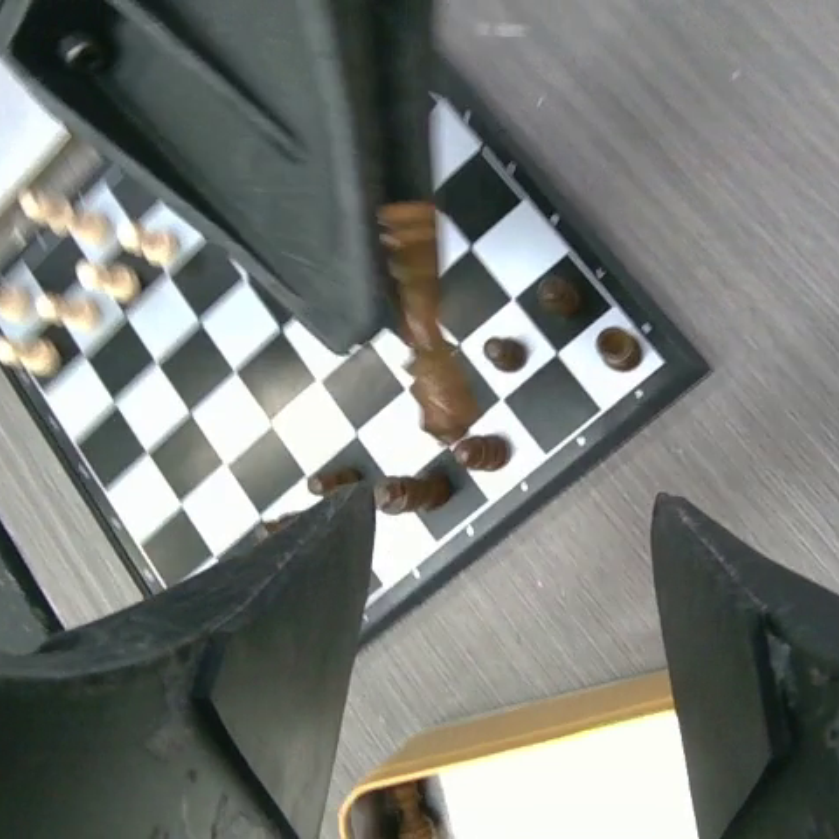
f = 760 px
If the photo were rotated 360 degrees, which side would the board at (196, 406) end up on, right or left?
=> left
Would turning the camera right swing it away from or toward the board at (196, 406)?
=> away from
